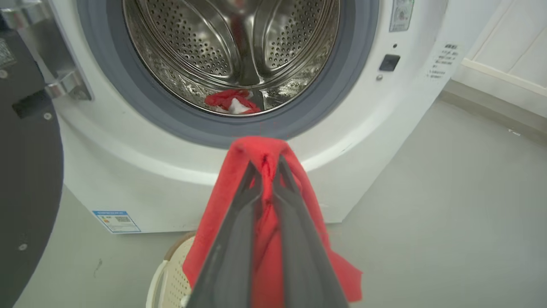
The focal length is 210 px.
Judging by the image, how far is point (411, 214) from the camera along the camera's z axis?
0.680m

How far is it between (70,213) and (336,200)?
70.9cm

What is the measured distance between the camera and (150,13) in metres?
0.535

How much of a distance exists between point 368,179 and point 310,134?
0.623 ft

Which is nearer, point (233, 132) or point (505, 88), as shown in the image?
point (233, 132)

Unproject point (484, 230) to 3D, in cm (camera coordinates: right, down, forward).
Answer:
(70.4, 27.2, 66.0)

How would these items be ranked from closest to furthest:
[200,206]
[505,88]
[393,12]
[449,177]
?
1. [393,12]
2. [200,206]
3. [449,177]
4. [505,88]

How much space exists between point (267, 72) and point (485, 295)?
0.880 metres

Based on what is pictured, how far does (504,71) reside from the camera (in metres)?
1.275

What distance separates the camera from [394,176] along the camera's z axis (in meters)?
0.794

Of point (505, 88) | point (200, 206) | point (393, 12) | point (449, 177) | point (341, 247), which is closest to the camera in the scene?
point (393, 12)

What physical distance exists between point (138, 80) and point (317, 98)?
0.262 meters

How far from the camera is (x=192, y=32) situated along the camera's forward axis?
57.9 cm

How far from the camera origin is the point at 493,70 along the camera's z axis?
1.299m

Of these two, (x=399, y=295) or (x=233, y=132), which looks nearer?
(x=233, y=132)

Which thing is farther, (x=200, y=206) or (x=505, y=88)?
(x=505, y=88)

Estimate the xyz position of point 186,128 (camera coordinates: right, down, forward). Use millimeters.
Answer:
(-134, -32, 331)

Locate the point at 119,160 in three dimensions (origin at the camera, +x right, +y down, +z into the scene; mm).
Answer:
(-244, 18, 333)

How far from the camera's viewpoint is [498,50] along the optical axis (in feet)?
4.024

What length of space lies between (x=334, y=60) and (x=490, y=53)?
1678 mm

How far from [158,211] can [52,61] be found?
0.326 m

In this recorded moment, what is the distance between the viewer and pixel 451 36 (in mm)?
248

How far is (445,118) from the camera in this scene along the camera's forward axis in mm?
1151
